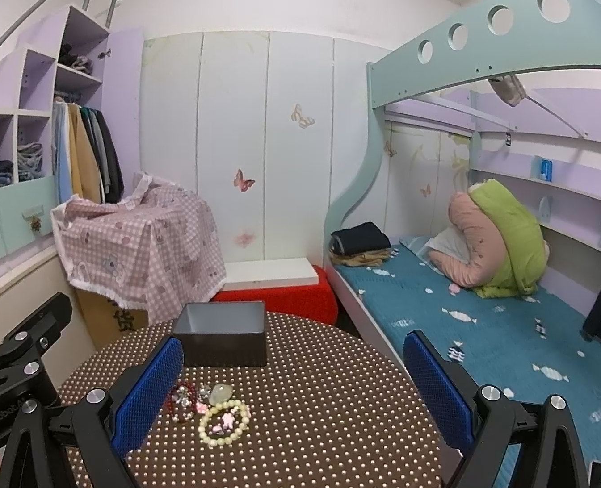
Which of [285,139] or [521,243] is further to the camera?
[285,139]

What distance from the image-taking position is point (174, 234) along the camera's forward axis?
1.020 meters

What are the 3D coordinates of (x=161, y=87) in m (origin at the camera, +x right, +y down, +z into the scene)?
(-0.813, -0.953, 1.304)

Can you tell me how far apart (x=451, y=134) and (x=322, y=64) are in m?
1.039

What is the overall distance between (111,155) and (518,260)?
218.9 centimetres

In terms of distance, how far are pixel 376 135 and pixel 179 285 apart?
1.422m

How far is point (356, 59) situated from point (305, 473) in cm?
193.7

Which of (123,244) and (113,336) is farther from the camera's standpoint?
(113,336)

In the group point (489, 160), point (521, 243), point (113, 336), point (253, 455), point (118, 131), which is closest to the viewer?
point (253, 455)

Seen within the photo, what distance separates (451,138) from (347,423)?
204.4 cm

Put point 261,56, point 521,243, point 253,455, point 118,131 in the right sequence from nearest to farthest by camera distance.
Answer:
point 253,455 → point 521,243 → point 118,131 → point 261,56

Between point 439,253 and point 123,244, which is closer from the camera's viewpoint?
point 123,244

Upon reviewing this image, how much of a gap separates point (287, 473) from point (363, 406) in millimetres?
144

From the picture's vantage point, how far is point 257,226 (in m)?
1.682

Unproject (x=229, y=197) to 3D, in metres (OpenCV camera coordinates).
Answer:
(-0.418, -0.283, 1.598)

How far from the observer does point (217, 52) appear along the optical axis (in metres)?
1.312

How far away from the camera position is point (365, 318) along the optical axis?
1136 millimetres

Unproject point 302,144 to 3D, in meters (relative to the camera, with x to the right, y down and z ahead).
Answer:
(0.014, -0.595, 1.586)

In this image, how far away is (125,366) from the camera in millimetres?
366

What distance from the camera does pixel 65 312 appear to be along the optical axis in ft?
0.356

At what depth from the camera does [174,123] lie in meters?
1.394

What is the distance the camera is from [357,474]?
0.722ft

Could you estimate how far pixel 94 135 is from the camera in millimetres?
1053
